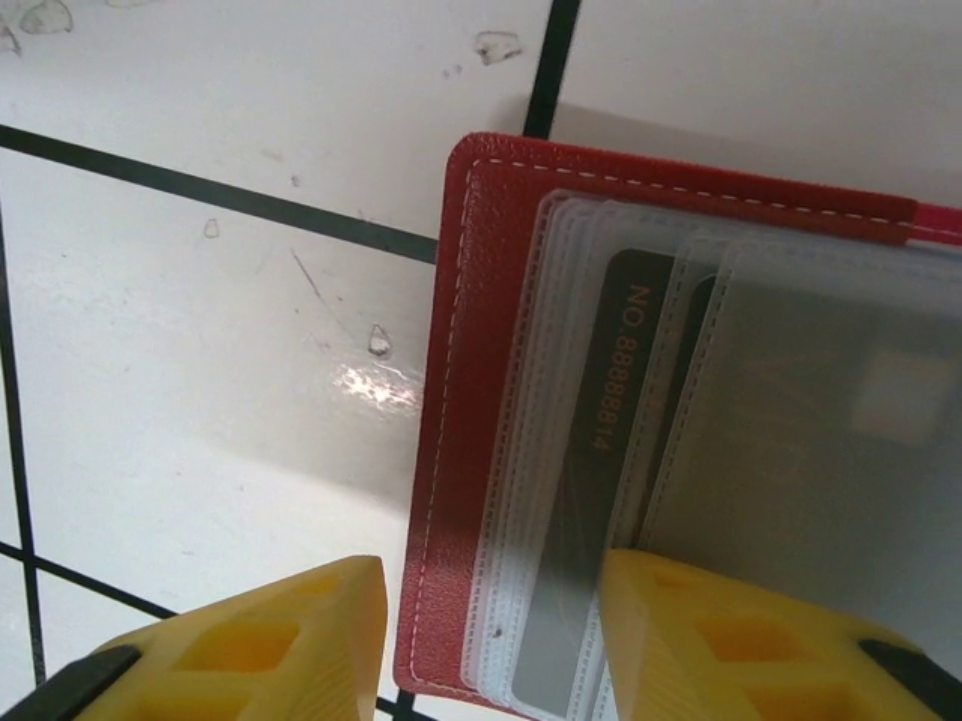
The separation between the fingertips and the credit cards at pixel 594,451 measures 28 mm.
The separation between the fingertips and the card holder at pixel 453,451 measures 22 mm.
